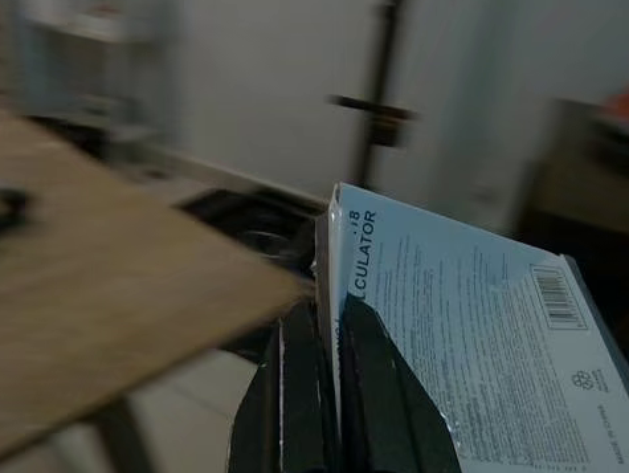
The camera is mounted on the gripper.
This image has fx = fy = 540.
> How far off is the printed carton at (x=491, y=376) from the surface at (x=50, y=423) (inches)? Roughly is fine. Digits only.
10
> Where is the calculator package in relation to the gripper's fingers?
The package has its edge between the gripper's fingers.
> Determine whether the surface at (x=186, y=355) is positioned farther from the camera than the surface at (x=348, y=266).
yes
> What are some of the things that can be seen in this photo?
A printed calculator package, dark gripper fingers, a table, a dark upright pole and a pale wall are in view.
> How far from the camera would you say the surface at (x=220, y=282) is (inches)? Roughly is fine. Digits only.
17
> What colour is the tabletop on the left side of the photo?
Light brown
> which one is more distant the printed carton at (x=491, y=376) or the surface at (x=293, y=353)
printed carton at (x=491, y=376)
